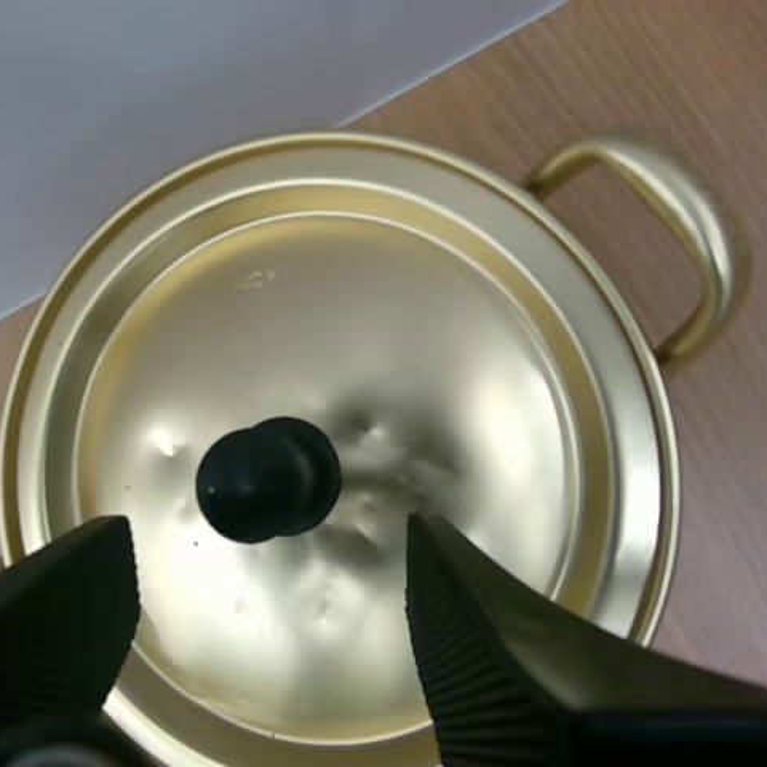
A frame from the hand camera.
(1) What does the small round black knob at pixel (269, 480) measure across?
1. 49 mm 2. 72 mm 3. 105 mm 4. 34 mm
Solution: 4. 34 mm
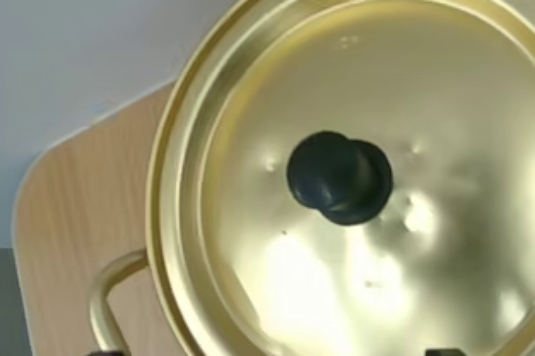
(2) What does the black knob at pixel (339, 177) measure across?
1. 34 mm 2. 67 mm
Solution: 1. 34 mm
